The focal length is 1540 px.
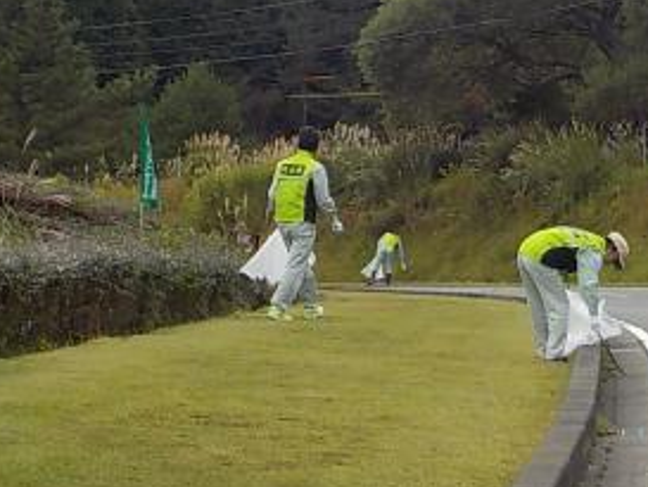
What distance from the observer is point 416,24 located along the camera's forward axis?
2033 inches

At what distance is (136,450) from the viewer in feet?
25.2

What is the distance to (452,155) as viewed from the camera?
180 feet

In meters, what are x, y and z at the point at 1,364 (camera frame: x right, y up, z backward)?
(-2.16, -0.80, -10.72)

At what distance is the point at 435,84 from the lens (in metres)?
52.9

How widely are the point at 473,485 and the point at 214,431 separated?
1.65 metres

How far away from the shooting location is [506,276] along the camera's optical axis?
4742 cm

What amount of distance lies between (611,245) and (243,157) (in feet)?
136

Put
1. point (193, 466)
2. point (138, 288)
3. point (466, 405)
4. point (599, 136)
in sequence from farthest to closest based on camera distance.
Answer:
point (599, 136), point (138, 288), point (466, 405), point (193, 466)

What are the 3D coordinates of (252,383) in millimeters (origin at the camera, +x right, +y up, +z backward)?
(-452, -898, -10140)

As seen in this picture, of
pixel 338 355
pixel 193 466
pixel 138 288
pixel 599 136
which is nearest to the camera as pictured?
pixel 193 466

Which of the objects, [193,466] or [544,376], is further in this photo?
[544,376]

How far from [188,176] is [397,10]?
9.00 metres

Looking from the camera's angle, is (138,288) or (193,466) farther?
(138,288)

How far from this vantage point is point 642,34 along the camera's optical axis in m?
48.8

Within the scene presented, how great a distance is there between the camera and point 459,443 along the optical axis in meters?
8.40

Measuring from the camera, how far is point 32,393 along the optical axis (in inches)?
358

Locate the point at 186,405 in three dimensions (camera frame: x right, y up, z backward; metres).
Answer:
(-0.78, -0.91, -9.01)

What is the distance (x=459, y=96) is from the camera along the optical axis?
53.2 meters

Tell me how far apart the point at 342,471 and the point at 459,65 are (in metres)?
45.8

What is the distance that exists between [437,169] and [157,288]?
40.6 metres

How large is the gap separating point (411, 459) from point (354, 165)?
159ft

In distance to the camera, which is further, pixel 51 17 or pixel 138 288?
pixel 51 17
